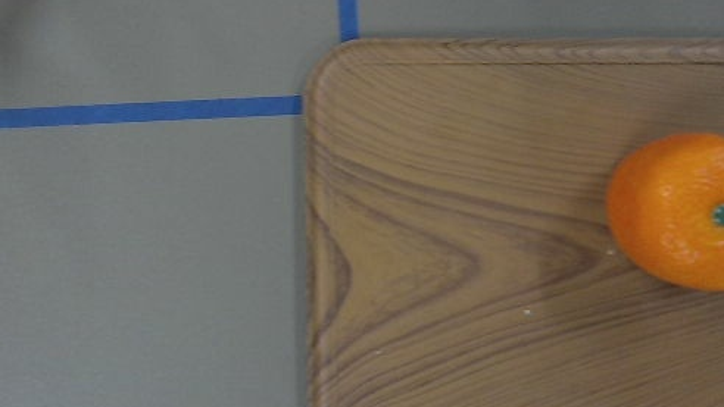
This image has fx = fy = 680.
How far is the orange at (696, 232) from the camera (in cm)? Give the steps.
Real size ~ 6.9 cm
Edge pixels: (696, 134), (696, 288)
Size in pixels = 288 - 134 = 154 px
Depth = focal length * real size / size in pixels = 680 * 6.9 / 154 = 30.5 cm
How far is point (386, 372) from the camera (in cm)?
33.4
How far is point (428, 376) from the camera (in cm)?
33.2
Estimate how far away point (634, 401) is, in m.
0.327
